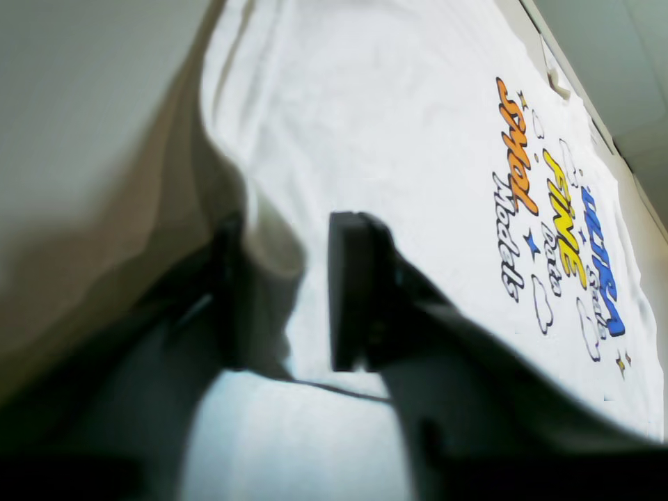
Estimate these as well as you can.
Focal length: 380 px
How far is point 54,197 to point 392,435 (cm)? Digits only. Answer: 14.5
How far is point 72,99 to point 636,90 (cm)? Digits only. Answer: 71.9
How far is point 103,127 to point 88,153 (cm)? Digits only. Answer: 1.0
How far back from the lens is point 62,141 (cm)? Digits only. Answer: 9.8
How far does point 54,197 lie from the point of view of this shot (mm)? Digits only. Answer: 94
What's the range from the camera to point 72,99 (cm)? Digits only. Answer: 10.1
